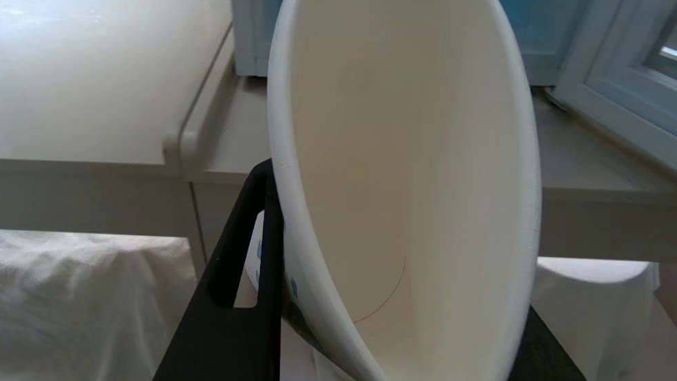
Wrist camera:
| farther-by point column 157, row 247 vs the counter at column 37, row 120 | 24.2 centimeters |
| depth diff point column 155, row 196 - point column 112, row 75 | -9.4 centimeters |
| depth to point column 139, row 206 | 42.0 centimeters |
